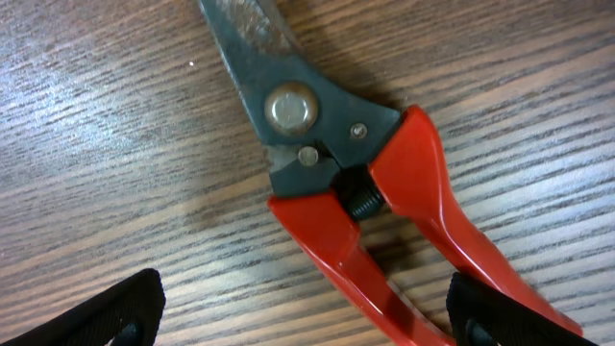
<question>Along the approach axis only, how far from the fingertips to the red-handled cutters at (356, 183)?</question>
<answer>Roughly 1.0 centimeters.</answer>
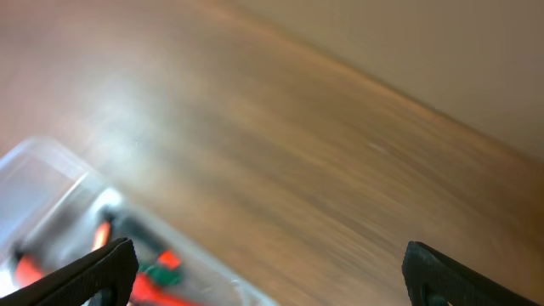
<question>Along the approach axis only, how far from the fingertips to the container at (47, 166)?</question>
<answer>Roughly 25.6 centimeters.</answer>
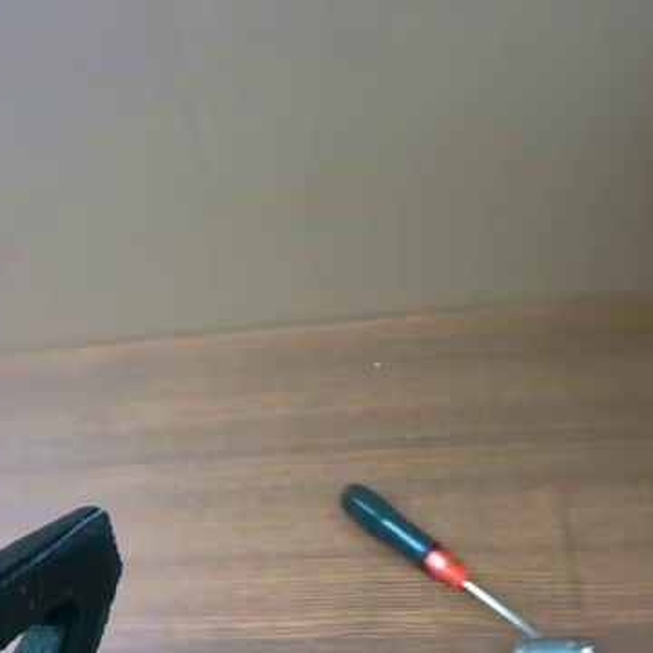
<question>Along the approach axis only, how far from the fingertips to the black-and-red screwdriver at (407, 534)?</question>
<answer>Roughly 18.0 centimeters.</answer>
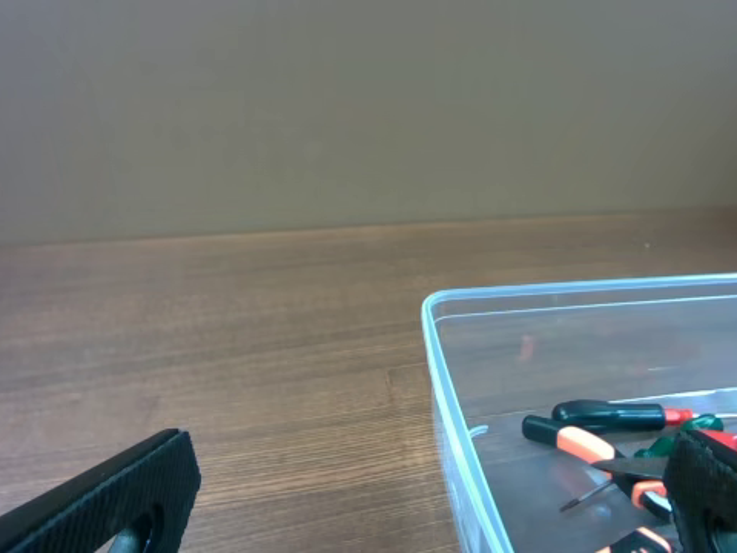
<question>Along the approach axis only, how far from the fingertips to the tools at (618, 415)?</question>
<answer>Roughly 18.6 centimeters.</answer>
